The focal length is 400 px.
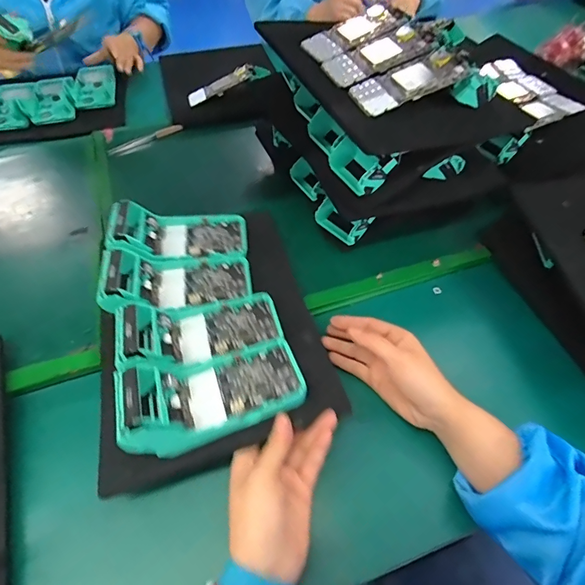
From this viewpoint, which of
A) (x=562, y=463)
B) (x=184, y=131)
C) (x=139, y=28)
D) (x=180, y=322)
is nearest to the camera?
(x=562, y=463)

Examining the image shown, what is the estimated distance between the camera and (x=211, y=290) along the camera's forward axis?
500 millimetres

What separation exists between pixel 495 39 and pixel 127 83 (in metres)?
0.779

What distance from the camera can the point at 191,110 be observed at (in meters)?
0.773

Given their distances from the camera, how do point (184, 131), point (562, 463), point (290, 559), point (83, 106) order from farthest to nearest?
point (83, 106)
point (184, 131)
point (562, 463)
point (290, 559)

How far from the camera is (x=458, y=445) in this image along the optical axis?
39.9cm

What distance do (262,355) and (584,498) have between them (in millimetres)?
313

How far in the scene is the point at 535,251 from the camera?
1.609ft

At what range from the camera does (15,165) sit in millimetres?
677

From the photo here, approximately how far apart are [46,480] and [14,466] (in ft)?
0.113

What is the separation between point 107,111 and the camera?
2.685 ft

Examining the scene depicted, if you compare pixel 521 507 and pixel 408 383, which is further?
pixel 408 383

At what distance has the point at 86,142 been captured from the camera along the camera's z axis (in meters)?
0.714

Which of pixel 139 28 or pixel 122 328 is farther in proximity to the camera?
pixel 139 28

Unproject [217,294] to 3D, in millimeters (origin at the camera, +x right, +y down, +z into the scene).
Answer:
(-94, 2, 498)

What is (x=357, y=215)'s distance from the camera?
50.3 cm

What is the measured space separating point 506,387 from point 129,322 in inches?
19.87

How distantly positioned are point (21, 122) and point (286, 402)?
30.16 inches

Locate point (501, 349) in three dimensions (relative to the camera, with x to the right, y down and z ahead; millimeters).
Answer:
(289, 79, 549)

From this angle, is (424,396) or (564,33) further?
(564,33)

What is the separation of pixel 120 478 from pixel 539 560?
14.77 inches

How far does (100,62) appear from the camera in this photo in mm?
873

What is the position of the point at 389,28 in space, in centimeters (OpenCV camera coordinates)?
(13.2, -35.9, 54.2)
